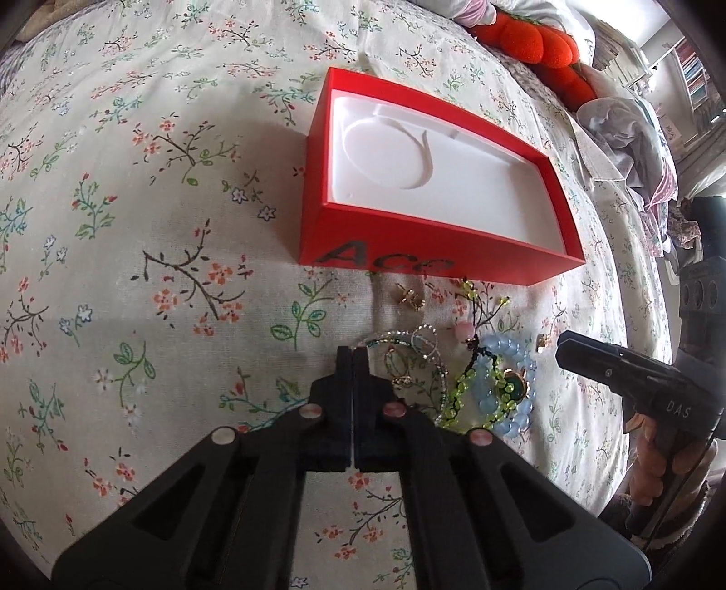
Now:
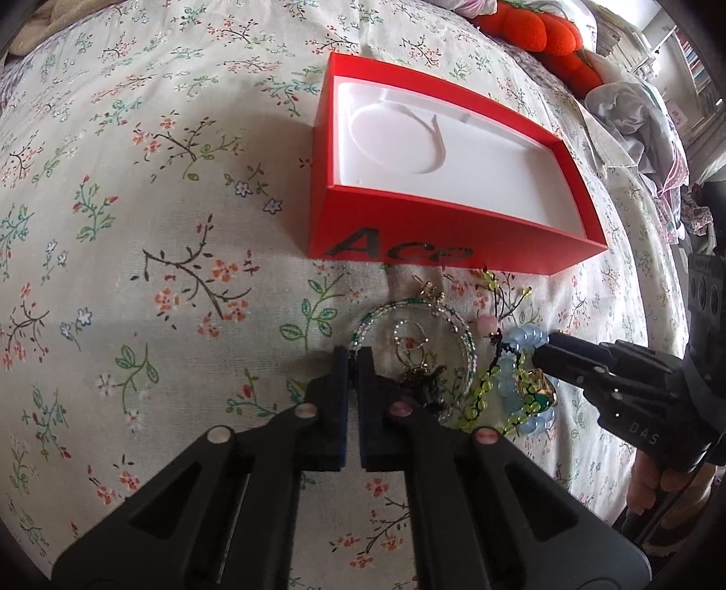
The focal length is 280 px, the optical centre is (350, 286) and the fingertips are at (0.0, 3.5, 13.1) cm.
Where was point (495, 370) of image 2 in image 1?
[470, 372]
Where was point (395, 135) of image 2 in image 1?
[386, 150]
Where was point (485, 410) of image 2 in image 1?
[462, 410]
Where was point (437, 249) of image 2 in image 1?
[420, 260]
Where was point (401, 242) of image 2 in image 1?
[387, 253]
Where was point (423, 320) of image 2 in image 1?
[404, 325]
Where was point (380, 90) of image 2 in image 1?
[374, 105]
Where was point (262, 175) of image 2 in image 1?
[258, 182]
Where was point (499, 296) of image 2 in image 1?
[478, 304]
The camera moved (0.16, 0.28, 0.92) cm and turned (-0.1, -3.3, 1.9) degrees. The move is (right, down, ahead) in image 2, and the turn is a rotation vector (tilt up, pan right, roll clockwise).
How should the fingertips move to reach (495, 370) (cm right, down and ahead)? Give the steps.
Match in image 1: (470, 372)
Lens distortion: too large to triangulate
Depth ~ 12.7 cm
Right of the camera ~ 7.5 cm
Down from the camera ~ 4.4 cm
Offset = (right, down, depth) - fingertips = (7.5, 4.4, 12.7) - (0.0, 3.5, 13.1) = (7.5, 0.9, -0.4) cm
Between the fingers? no
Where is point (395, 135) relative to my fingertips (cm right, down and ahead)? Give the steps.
Match in image 1: (386, 150)
Lens distortion: too large to triangulate
Depth ~ 12.3 cm
Right of the camera ~ 2.2 cm
Down from the camera ~ -7.5 cm
Offset = (right, down, depth) - fingertips = (2.2, -7.5, 12.3) - (0.0, 3.5, 13.1) = (2.2, -11.0, -0.8) cm
Between the fingers? no
